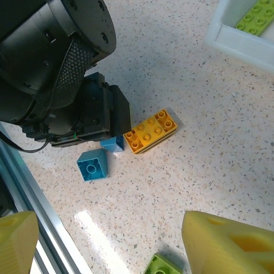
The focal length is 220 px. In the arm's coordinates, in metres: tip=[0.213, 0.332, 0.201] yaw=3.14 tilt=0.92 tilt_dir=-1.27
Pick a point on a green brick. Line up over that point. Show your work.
Green brick: at (159, 265)
Spot straight below the gripper: (170, 229)
Offset right in the picture ≈ -0.013 m
Offset up in the picture ≈ -0.035 m
Picture right, in the arm's axes = (cos(yaw), sin(yaw)) = (cos(3.14), sin(3.14)) = (-1.000, 0.002)
Picture up, in the arm's axes = (-sin(yaw), cos(yaw)) = (-0.002, -1.000)
Move = offset right × picture right + offset up × picture up = -0.013 × (-1.000, 0.002) + (-0.035) × (-0.002, -1.000) = (0.013, 0.035) m
New position = tip + move = (0.213, 0.332) + (0.013, 0.035) = (0.226, 0.367) m
Length of the move = √(0.013² + 0.035²) = 0.037 m
Lined up before moving (within 0.02 m)? 0.037 ≥ 0.02, so no
